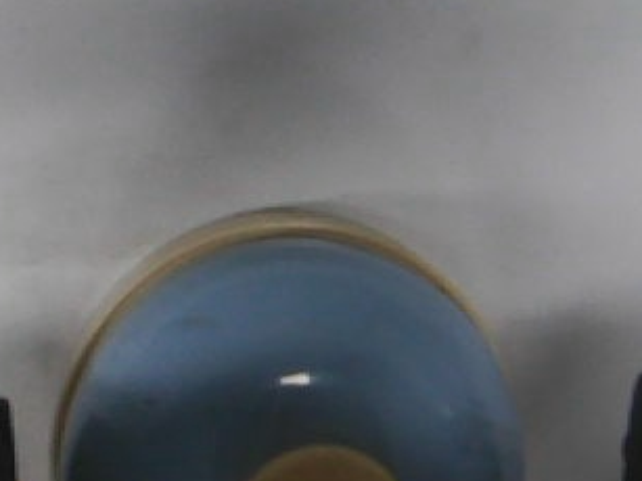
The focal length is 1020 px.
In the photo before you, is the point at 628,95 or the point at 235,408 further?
the point at 628,95

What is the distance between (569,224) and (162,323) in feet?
0.22

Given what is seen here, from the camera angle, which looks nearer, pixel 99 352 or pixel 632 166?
pixel 99 352

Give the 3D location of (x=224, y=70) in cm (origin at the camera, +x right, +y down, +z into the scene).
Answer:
(-1.4, -2.5, 15.0)

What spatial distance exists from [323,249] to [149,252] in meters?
0.03

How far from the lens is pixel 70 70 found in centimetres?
14.7

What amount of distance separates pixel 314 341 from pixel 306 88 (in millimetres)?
47

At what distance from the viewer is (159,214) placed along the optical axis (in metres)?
0.15

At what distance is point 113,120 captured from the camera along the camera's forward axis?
148 millimetres

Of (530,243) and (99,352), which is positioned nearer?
(99,352)

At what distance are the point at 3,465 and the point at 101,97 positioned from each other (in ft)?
0.18

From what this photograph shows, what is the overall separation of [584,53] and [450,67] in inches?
0.82

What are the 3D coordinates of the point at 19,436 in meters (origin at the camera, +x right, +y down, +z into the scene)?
(-0.044, 0.028, 0.149)

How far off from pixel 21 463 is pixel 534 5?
0.10 metres

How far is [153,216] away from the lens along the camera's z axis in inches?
5.90

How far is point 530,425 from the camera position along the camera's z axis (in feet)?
0.52

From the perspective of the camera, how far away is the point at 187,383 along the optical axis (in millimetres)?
118

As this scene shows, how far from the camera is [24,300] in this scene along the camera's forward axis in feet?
0.48

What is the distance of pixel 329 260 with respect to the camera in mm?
128

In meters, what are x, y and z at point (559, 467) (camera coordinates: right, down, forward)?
(0.037, 0.035, 0.160)

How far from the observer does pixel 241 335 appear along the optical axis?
0.12 m
